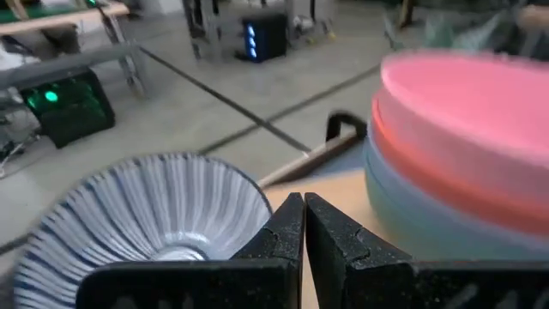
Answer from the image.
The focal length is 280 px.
Guess how far the surface at 6,174 is from the lens. Answer in a sentence.
I'd estimate 1.89 m.
Determine whether the surface at 94,120 is located at a distance greater than 4 m from the camera.
Nope.
Estimate the distance from the camera to the surface at 124,120. Tell me briefly.
About 2.35 m from the camera.
How far from the camera would you say the surface at 493,115 is? Tell me briefly.
Estimated at 0.21 m.
Is the surface at 21,82 located more distant from the camera compared to the surface at 361,67?
Nope.
